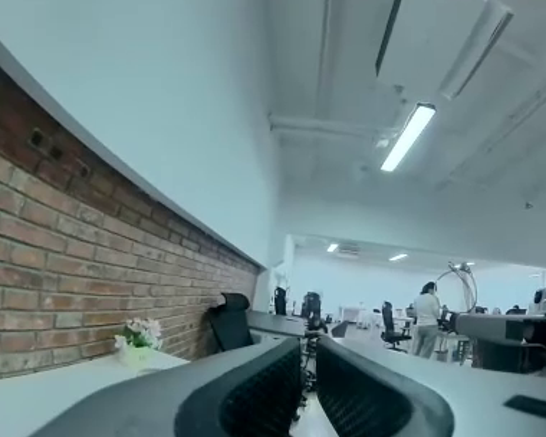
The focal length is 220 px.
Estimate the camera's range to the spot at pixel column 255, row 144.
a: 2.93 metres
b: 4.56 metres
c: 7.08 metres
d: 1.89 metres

d: 1.89 metres

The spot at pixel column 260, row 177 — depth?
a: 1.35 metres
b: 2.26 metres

b: 2.26 metres

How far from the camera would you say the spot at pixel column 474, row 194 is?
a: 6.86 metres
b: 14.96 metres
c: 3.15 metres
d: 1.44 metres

c: 3.15 metres

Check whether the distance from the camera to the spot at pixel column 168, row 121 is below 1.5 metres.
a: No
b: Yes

b: Yes

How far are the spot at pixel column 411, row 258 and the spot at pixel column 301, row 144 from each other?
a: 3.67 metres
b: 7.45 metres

a: 3.67 metres

